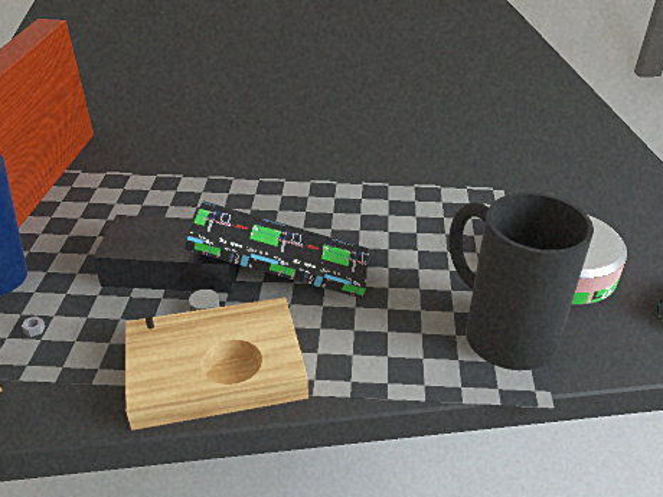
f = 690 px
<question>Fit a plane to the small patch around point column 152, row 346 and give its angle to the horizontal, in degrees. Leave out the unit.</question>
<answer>0</answer>
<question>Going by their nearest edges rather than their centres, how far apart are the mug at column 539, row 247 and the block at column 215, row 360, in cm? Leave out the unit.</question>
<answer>12</answer>
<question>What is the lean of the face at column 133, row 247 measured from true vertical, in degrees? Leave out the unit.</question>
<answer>90</answer>
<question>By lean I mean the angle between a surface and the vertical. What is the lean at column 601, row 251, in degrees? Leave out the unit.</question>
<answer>90</answer>
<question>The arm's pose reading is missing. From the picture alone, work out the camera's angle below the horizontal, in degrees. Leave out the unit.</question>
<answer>38</answer>
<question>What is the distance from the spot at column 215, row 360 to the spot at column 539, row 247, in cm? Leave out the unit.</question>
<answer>24</answer>
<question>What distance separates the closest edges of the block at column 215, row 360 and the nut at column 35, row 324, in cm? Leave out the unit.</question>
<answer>7</answer>
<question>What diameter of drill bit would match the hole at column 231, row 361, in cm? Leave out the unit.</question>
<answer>4</answer>
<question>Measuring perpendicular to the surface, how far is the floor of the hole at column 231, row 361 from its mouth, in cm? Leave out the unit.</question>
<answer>2</answer>
